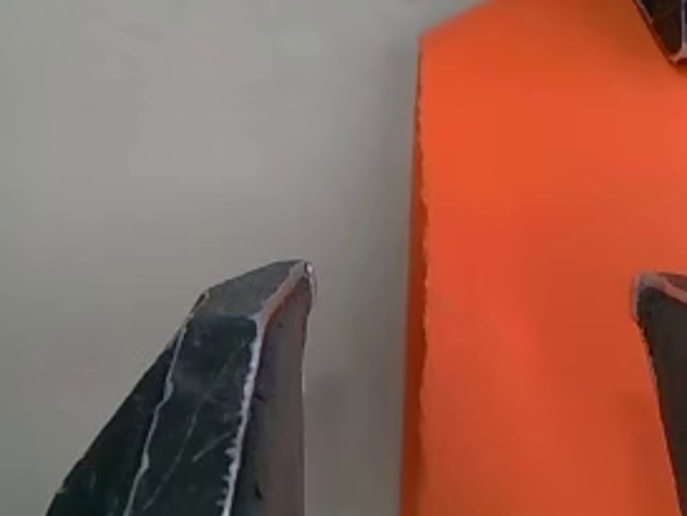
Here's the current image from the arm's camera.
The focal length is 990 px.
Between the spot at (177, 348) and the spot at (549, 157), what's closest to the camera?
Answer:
the spot at (177, 348)
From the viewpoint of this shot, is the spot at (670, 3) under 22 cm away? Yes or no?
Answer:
yes
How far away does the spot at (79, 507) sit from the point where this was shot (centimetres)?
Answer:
6.7 cm
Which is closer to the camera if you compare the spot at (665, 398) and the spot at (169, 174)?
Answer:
the spot at (665, 398)
